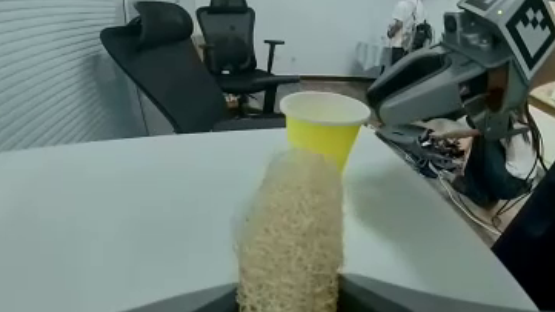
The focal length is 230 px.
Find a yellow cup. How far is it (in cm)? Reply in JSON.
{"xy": [309, 120], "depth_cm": 17.1}
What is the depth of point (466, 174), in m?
1.288
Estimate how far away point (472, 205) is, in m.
1.202
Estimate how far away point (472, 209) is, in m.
1.169
